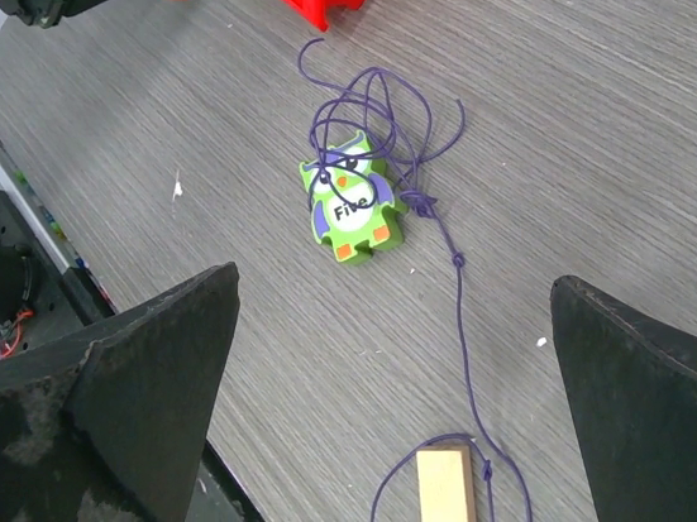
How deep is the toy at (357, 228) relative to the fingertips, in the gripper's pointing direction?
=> 111 millimeters.
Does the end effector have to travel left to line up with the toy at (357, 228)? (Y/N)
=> Y.
